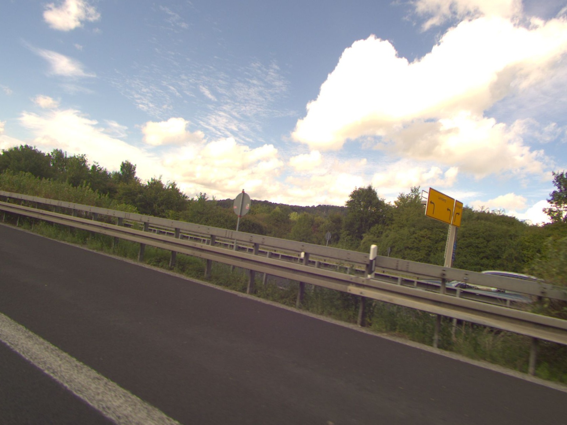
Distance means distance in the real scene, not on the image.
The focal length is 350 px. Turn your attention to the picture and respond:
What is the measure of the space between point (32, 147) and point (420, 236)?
216ft

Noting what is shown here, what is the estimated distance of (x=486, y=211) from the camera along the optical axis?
45.7 meters

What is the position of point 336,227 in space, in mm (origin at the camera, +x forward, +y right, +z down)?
(57883, 8951, 2451)

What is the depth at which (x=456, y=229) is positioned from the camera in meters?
35.2

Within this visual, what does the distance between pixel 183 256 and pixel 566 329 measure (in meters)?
8.90

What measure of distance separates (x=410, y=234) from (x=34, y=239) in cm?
4081

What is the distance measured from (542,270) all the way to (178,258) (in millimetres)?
8521

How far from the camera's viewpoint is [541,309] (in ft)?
15.5

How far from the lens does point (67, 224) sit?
11.7m

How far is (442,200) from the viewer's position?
105 feet

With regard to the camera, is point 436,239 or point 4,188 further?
point 436,239

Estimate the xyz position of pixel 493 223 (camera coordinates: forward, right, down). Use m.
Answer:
(38.80, 24.20, 1.19)

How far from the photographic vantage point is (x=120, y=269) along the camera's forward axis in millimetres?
7675

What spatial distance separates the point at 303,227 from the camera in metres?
59.8

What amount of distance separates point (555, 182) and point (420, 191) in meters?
16.9

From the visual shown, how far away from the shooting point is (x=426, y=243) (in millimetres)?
41692

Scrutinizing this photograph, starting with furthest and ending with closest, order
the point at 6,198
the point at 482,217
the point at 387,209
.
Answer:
the point at 387,209
the point at 482,217
the point at 6,198

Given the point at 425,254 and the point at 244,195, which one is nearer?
the point at 244,195

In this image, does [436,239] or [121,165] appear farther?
[121,165]

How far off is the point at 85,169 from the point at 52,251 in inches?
2769

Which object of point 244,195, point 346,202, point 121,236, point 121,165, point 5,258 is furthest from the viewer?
point 121,165

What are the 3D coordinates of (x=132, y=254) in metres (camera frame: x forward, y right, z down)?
(10.49, -4.40, 1.19)

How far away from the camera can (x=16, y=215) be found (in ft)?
50.3
